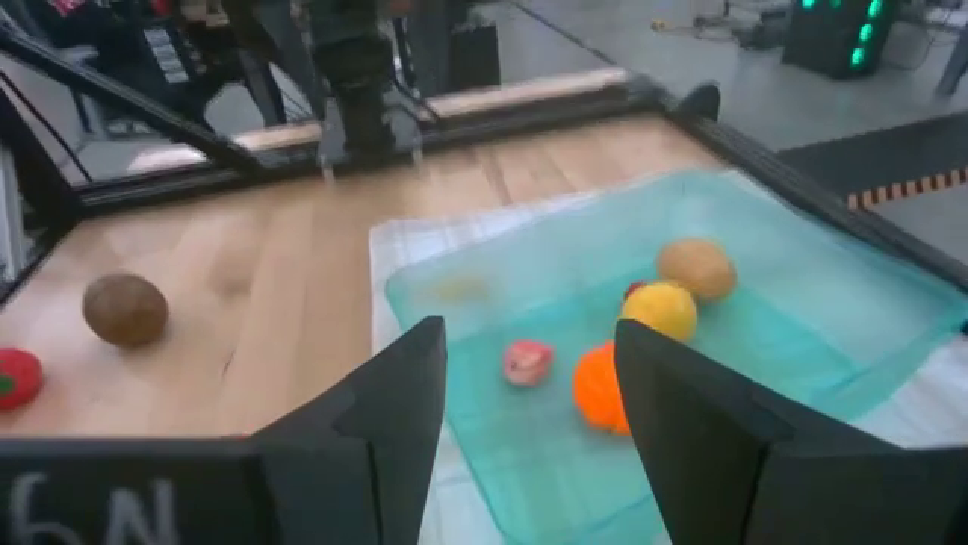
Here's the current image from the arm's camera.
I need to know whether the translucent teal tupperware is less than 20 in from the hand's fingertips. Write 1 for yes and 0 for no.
1
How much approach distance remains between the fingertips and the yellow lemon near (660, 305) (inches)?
6.9 in.
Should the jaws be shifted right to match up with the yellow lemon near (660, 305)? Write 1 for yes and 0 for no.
1
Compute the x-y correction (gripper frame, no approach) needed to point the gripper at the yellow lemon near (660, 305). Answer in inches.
3.8 in right / 2.8 in down.
